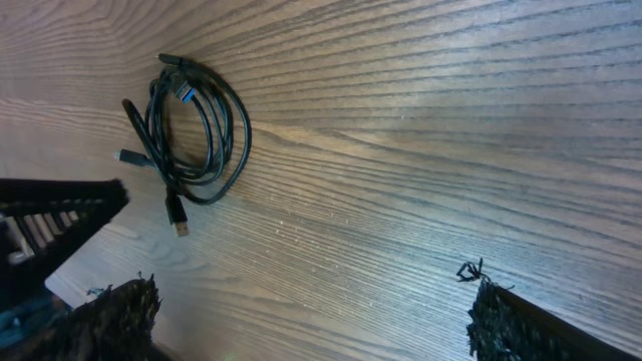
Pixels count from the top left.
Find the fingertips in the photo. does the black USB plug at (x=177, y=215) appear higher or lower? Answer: higher
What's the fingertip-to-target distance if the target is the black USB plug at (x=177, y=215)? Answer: 23.8 centimeters
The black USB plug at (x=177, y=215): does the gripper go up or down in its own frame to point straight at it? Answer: down
